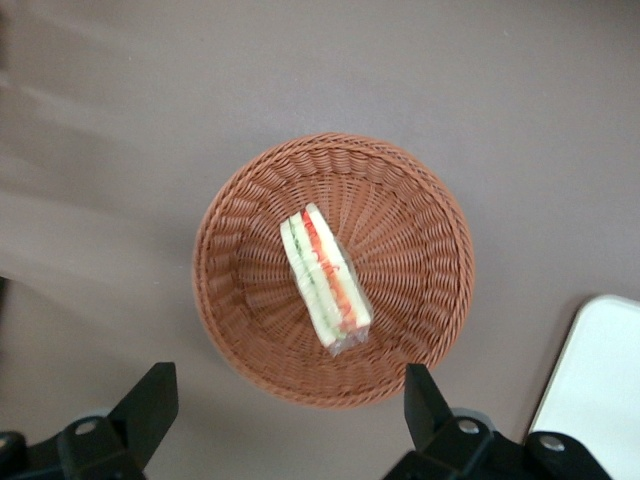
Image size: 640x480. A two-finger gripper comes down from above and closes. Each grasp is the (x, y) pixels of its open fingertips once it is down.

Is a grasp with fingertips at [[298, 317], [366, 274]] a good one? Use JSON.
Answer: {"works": true}

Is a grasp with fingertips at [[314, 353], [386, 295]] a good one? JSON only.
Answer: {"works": true}

